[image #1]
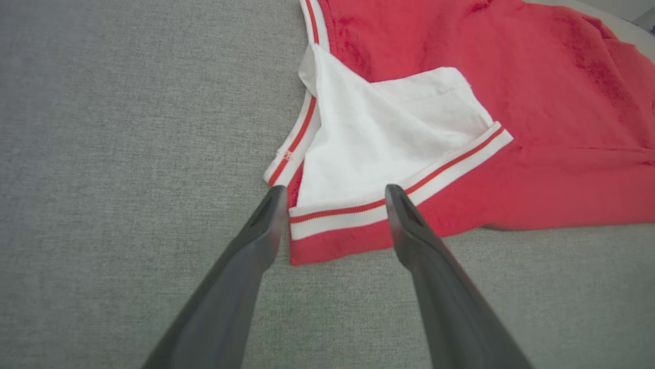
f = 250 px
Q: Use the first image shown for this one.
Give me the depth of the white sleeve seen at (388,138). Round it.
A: approx. 6 inches
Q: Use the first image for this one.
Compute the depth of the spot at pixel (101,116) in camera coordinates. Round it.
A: approx. 6 inches
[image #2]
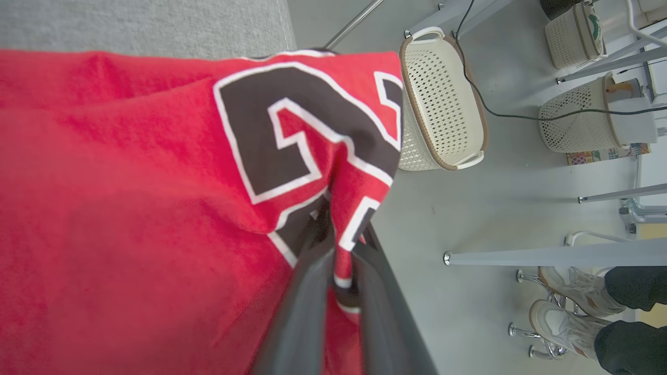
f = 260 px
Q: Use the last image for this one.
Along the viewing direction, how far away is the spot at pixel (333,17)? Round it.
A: approx. 28 inches
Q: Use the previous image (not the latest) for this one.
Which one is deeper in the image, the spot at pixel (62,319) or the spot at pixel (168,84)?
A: the spot at pixel (168,84)
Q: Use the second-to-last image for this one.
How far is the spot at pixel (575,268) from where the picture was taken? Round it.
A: approx. 7 inches
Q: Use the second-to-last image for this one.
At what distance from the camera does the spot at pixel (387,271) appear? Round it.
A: approx. 6 inches
